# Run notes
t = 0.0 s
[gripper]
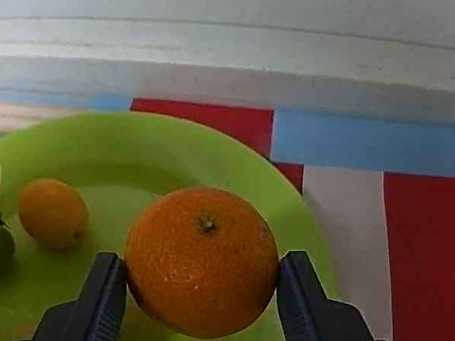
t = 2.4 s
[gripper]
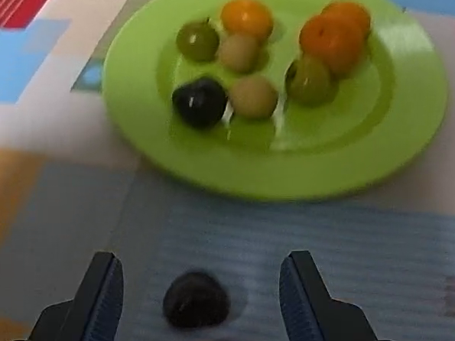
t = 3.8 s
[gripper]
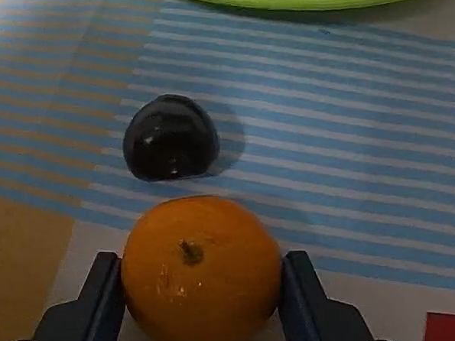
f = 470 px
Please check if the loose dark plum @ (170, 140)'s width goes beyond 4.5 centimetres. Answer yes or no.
No.
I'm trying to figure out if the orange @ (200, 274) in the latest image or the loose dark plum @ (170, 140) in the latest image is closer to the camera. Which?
The orange is in front.
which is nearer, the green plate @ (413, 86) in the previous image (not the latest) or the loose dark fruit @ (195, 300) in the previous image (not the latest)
The loose dark fruit is the nearer one.
